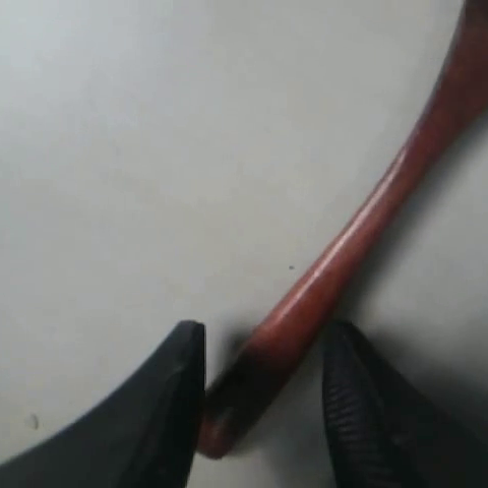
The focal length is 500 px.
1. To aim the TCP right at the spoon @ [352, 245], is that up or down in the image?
up
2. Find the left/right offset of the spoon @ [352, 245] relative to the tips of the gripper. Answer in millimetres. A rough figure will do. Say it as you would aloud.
right twenty millimetres
